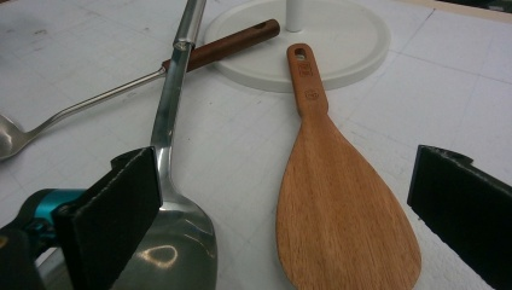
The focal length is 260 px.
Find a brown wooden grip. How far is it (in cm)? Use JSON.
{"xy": [306, 80], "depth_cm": 22.1}
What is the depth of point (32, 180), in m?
0.195
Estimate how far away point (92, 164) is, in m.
0.201
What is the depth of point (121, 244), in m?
0.069
